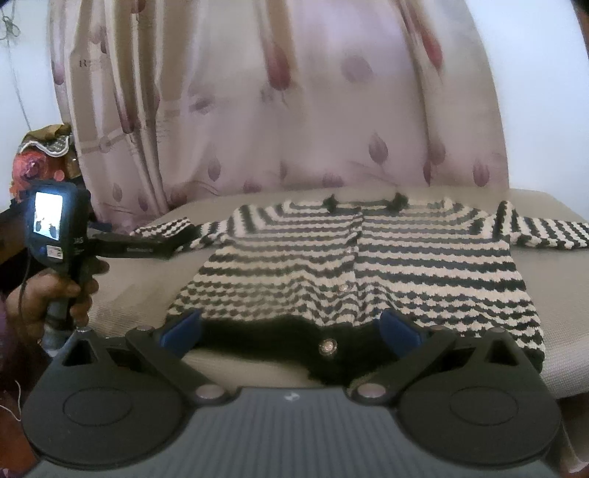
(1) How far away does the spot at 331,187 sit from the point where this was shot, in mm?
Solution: 785
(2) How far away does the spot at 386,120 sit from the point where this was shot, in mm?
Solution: 661
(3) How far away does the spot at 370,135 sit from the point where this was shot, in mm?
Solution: 695
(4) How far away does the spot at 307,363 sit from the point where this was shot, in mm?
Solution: 231
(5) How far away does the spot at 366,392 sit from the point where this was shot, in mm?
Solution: 55
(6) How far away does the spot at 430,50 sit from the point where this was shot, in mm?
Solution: 495
